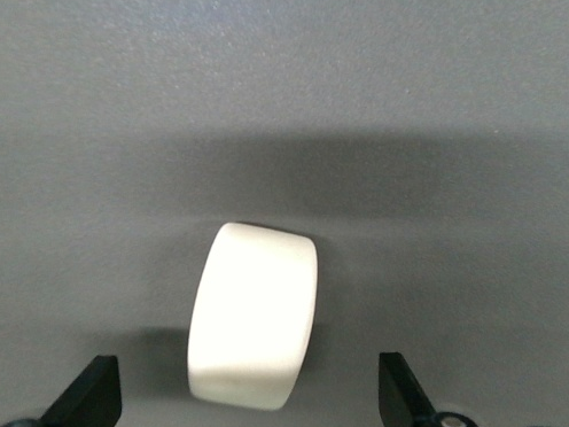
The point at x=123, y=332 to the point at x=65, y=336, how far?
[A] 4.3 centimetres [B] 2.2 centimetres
[B]
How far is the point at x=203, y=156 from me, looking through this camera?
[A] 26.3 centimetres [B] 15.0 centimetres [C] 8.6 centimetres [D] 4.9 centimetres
[B]
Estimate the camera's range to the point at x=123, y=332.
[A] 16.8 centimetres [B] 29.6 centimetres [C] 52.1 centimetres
[A]
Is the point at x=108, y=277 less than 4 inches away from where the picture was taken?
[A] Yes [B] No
[B]
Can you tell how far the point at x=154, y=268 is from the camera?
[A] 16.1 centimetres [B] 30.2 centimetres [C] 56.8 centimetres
[A]
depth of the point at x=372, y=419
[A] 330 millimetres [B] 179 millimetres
[B]
